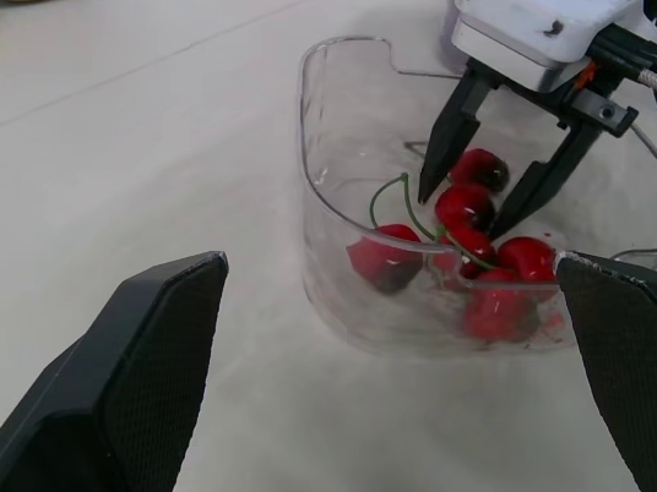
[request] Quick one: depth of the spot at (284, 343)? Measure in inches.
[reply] 7.8 in.
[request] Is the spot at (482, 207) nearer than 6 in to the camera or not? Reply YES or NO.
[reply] NO.
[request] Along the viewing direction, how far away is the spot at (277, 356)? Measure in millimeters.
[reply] 194 mm.
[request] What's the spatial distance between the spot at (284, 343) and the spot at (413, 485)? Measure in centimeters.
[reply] 7.1 cm.
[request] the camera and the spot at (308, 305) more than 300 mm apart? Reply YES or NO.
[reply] NO.
